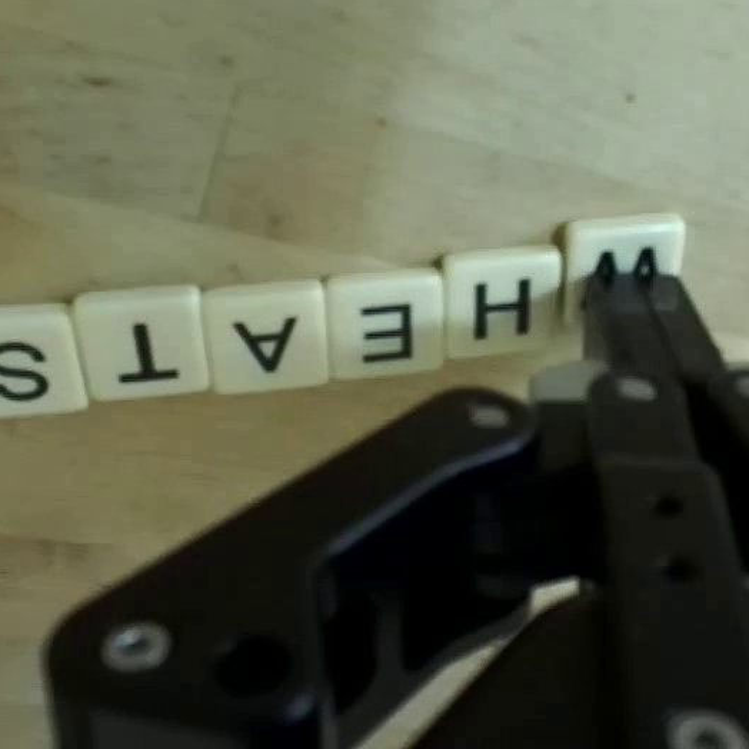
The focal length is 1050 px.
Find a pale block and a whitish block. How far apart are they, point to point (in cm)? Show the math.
Pale block: pixel (263, 318), depth ≈ 16.2 cm
Whitish block: pixel (15, 368), depth ≈ 15.9 cm
Difference in the image plane ≈ 3.8 cm
Depth difference = 16.2 − 15.9 = 0.3 cm
Total distance = √(difference in the image plane² + depth difference²) = √(3.8² + 0.3²) = 3.8 cm
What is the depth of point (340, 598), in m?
0.097
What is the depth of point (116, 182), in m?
0.149
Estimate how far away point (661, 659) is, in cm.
7.5
